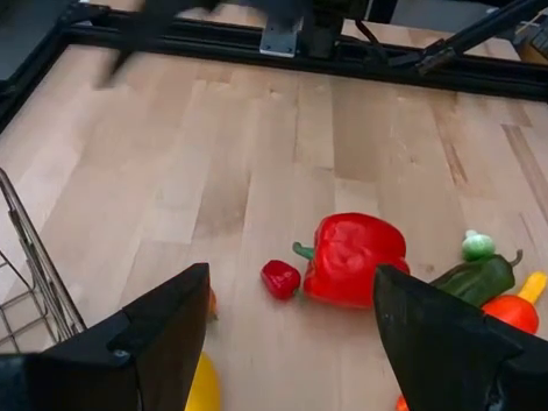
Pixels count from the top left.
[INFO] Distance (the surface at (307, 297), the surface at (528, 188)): 30.9 centimeters
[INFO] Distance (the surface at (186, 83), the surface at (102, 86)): 10.7 centimeters
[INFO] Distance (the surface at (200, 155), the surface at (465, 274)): 29.1 centimeters
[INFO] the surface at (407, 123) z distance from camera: 49.6 centimeters
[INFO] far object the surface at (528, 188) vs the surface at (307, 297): the surface at (528, 188)
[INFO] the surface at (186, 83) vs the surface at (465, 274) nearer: the surface at (465, 274)
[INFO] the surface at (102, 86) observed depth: 48.0 centimeters
